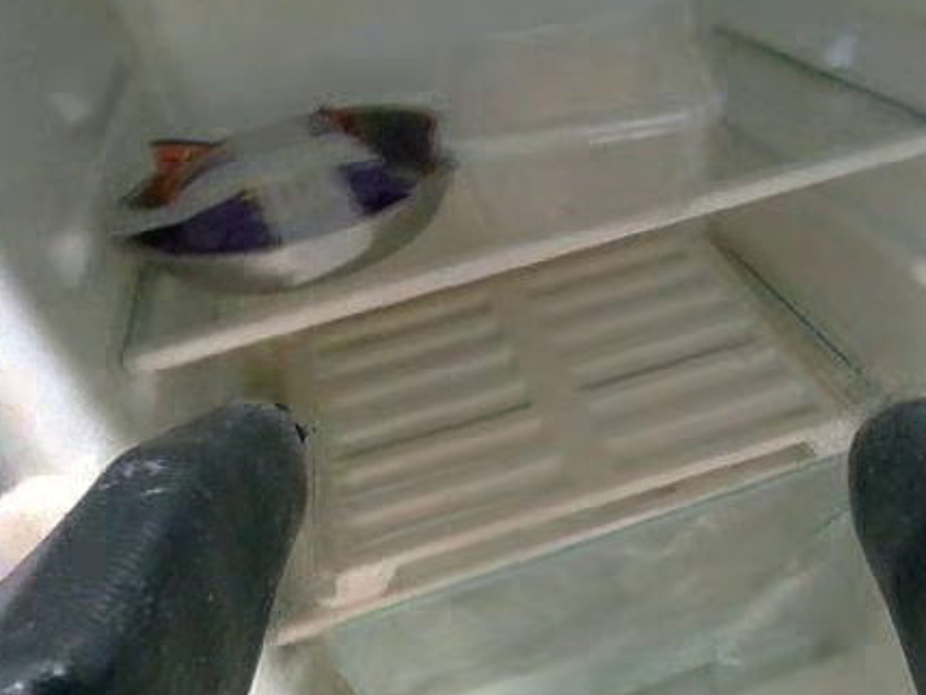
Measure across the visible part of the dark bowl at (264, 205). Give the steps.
Real size ≈ 15.7 cm
Opposite edges: (113, 235), (450, 170)
Size in pixels = √((450 − 113)² + (235 − 170)²) = 343 px
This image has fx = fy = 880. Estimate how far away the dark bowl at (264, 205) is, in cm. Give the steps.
Depth = focal length × real size ÷ size in pixels = 880 × 15.7 ÷ 343 = 40.3 cm
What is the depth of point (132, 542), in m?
0.065
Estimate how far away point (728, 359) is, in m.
0.551
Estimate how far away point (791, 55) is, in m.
0.490
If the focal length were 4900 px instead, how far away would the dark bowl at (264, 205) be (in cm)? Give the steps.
Depth = focal length × real size ÷ size in pixels = 4900 × 15.7 ÷ 343 = 224.3 cm
